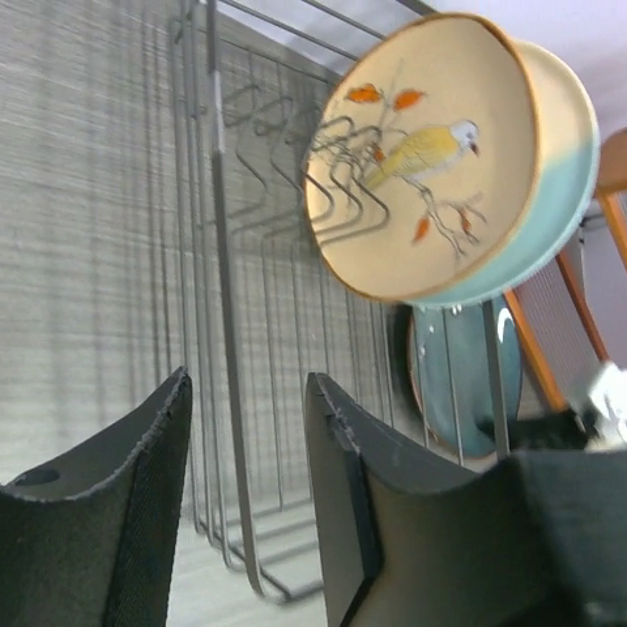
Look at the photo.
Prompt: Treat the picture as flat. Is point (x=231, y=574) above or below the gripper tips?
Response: below

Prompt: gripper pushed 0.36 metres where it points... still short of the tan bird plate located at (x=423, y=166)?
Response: no

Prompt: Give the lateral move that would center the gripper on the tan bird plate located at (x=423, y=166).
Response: right by 0.121 metres

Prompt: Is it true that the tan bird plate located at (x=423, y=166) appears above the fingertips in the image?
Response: yes

